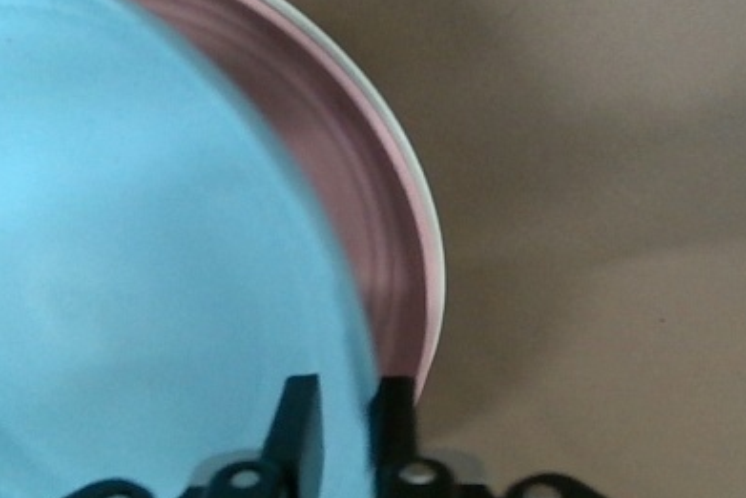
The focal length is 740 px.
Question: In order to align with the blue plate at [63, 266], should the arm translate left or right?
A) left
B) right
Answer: A

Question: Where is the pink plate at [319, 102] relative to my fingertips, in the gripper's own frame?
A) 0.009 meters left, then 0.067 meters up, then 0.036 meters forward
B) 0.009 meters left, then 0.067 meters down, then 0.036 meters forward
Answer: A

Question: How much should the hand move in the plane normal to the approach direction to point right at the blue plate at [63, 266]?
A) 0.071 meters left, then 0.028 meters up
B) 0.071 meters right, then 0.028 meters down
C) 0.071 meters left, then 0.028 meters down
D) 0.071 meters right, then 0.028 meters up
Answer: A

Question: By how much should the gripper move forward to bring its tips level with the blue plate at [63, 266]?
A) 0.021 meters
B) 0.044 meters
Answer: A

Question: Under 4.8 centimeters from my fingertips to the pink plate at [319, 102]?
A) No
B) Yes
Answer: A

